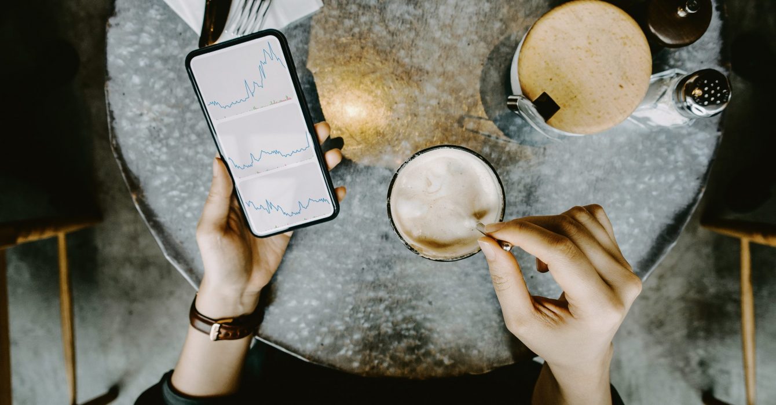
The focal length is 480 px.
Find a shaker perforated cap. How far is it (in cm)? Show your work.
Pixel: (703, 93)
Opposite edges: (676, 102), (729, 84)
Span in pixels = √((729 - 676)² + (102 - 84)²) = 56 px
Real span ≈ 3.9 cm
Distance from the camera = focal length · real span / span in pixels = 480 · 3.9 / 56 = 33.4 cm
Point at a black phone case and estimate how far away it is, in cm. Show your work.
Pixel: (303, 113)
Opposite edges: (232, 40), (314, 223)
Span in pixels = √((314 - 232)² + (223 - 40)²) = 201 px
Real span ≈ 14.8 cm
Distance from the camera = focal length · real span / span in pixels = 480 · 14.8 / 201 = 35.3 cm
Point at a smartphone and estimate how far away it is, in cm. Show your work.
Pixel: (263, 132)
Opposite edges: (229, 42), (300, 227)
Span in pixels = √((300 - 229)² + (227 - 42)²) = 198 px
Real span ≈ 14.9 cm
Distance from the camera = focal length · real span / span in pixels = 480 · 14.9 / 198 = 36.1 cm
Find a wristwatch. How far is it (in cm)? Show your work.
Pixel: (226, 324)
Opposite edges: (189, 321), (257, 325)
Span in pixels = √((257 - 189)² + (325 - 321)²) = 68 px
Real span ≈ 5.8 cm
Distance from the camera = focal length · real span / span in pixels = 480 · 5.8 / 68 = 40.9 cm
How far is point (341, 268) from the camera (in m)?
0.404
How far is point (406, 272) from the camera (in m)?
0.406
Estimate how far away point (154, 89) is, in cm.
39.5
